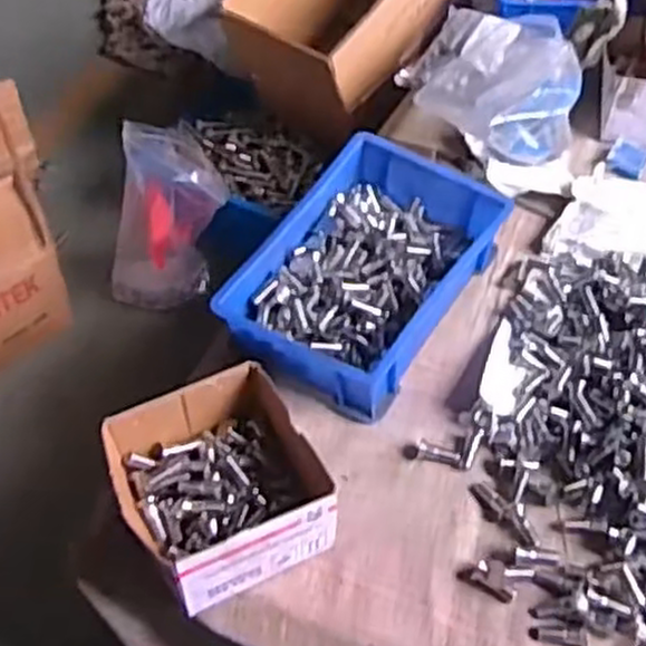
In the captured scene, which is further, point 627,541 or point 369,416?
point 369,416

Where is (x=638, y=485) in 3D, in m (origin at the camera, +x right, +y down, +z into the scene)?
(0.249, 0.129, 0.666)

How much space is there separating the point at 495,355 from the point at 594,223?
20.0 centimetres

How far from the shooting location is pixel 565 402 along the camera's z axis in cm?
74.8

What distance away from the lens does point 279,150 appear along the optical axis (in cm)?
131.6

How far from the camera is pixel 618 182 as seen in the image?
93.9cm

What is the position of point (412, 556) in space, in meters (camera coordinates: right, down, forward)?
(0.071, 0.186, 0.671)

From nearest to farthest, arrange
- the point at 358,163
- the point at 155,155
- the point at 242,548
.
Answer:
the point at 242,548 < the point at 358,163 < the point at 155,155

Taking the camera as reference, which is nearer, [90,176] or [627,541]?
[627,541]

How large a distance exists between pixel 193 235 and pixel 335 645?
753mm

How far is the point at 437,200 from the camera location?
0.870 meters

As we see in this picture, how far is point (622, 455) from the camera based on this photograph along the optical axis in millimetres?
681

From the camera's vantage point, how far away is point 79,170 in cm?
163.3

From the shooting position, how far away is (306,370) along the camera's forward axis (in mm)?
770

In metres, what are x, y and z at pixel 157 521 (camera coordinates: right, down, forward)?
(-0.131, 0.159, 0.678)

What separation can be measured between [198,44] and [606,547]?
135.8 cm

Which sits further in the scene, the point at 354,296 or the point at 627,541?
the point at 354,296

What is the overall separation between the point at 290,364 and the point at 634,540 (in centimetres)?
32.3

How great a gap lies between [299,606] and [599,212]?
20.33 inches

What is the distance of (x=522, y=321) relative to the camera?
82.1 centimetres

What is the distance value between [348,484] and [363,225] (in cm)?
26.0

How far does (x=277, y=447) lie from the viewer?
709mm

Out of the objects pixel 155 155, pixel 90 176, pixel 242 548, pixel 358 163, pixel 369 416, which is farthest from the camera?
pixel 90 176
